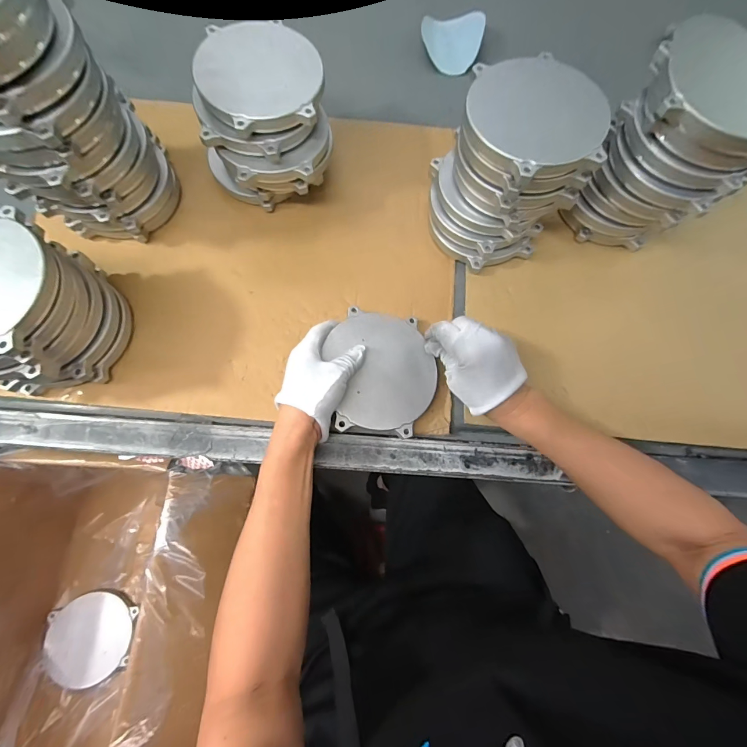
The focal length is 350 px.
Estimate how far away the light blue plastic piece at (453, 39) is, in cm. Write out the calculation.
Edge pixels: (455, 17), (455, 76)
Physical size: about 9.0 cm
Size in pixels = 76 - 17 = 59 px
Distance = focal length * physical size / size in pixels = 350 * 9.0 / 59 = 53.4 cm
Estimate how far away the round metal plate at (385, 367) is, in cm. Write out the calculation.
Edge pixels: (379, 313), (379, 431)
Physical size: about 12.9 cm
Size in pixels = 431 - 313 = 118 px
Distance = focal length * physical size / size in pixels = 350 * 12.9 / 118 = 38.3 cm
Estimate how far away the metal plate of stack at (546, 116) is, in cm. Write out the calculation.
Edge pixels: (465, 109), (610, 109)
Physical size: about 13.7 cm
Size in pixels = 610 - 465 = 145 px
Distance = focal length * physical size / size in pixels = 350 * 13.7 / 145 = 33.1 cm
